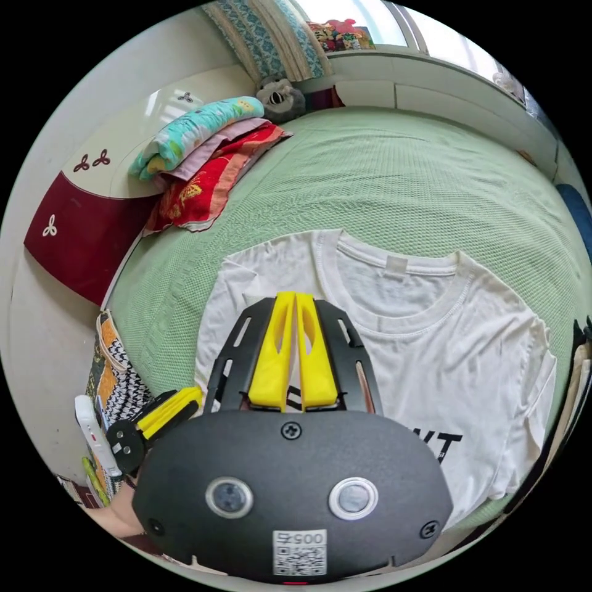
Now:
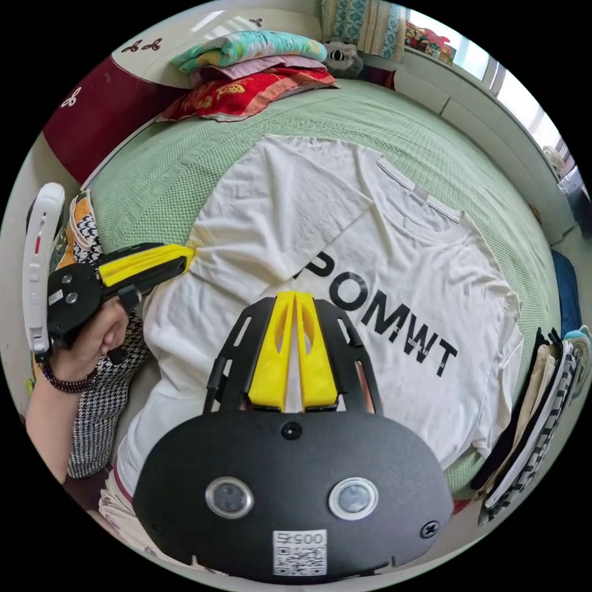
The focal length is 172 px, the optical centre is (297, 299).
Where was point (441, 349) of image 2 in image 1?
[440, 441]
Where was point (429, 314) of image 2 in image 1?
[421, 416]
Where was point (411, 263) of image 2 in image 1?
[392, 373]
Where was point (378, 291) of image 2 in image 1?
hidden
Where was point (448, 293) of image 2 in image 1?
[446, 383]
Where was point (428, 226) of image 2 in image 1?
[413, 308]
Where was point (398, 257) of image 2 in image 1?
[375, 373]
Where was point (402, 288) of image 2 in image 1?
[383, 404]
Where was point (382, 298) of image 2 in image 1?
hidden
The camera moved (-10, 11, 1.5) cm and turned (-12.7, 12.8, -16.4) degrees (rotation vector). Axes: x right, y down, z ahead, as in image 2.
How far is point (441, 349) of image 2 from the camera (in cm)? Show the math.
Same point in image 1: (440, 441)
Lens distortion: too large to triangulate
Depth ≈ 17.1 cm
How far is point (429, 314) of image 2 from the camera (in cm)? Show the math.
Same point in image 1: (421, 416)
Lens distortion: too large to triangulate
Depth ≈ 17.9 cm
